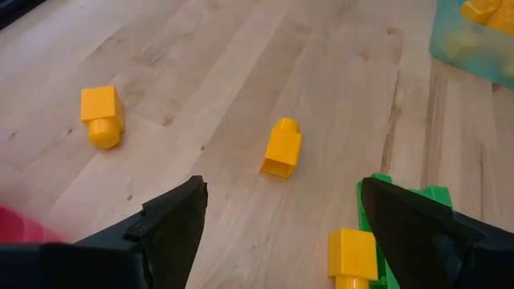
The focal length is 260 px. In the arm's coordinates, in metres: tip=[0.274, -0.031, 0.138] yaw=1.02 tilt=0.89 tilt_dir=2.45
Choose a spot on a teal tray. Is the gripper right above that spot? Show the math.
Teal tray: pixel (474, 32)
Going straight down, the gripper lands at: (241, 250)
Offset right in the picture ≈ 0.314 m
Offset up in the picture ≈ 0.289 m
Picture right, in the arm's axes = (cos(yaw), sin(yaw)) = (cos(1.02), sin(1.02)) = (0.523, 0.852)
Picture up, in the arm's axes = (-sin(yaw), cos(yaw)) = (-0.852, 0.523)
Move = offset right × picture right + offset up × picture up = 0.314 × (0.523, 0.852) + 0.289 × (-0.852, 0.523) = (-0.082, 0.419) m
New position = tip + move = (0.274, -0.031) + (-0.082, 0.419) = (0.192, 0.388) m
Length of the move = √((-0.082)² + 0.419²) = 0.427 m
Lined up (within 0.02 m)? 0.427 ≥ 0.02, so no
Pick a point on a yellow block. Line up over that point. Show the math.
Yellow block: pixel (282, 148)
Going straight down, the gripper lands at: (241, 250)
Offset right in the picture ≈ 0.033 m
Offset up in the picture ≈ 0.092 m
Picture right, in the arm's axes = (cos(yaw), sin(yaw)) = (cos(1.02), sin(1.02)) = (0.523, 0.852)
Picture up, in the arm's axes = (-sin(yaw), cos(yaw)) = (-0.852, 0.523)
Move = offset right × picture right + offset up × picture up = 0.033 × (0.523, 0.852) + 0.092 × (-0.852, 0.523) = (-0.061, 0.076) m
New position = tip + move = (0.274, -0.031) + (-0.061, 0.076) = (0.213, 0.045) m
Length of the move = √((-0.061)² + 0.076²) = 0.097 m
Lined up before the move (within 0.02 m)? 0.097 ≥ 0.02, so no
